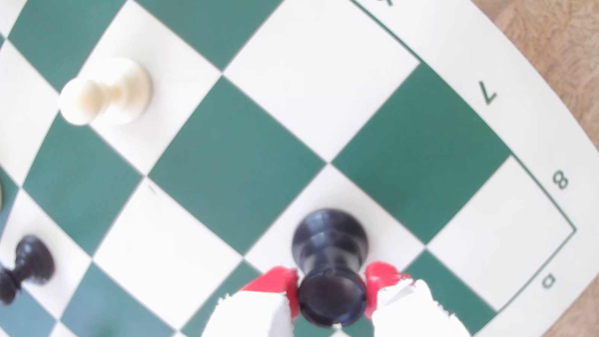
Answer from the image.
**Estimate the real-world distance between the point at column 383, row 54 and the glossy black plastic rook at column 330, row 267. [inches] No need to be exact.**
Looks like 2 inches.

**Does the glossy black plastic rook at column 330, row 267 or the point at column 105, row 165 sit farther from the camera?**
The point at column 105, row 165 is the more distant one.

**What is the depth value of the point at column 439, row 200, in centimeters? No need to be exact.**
12 centimeters, roughly.

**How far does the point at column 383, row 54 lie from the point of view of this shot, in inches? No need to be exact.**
I'd say 5 inches.

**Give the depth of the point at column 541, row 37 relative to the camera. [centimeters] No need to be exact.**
Somewhere near 11 centimeters.

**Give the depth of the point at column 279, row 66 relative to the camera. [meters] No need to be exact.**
The point at column 279, row 66 sits about 0.12 meters away.

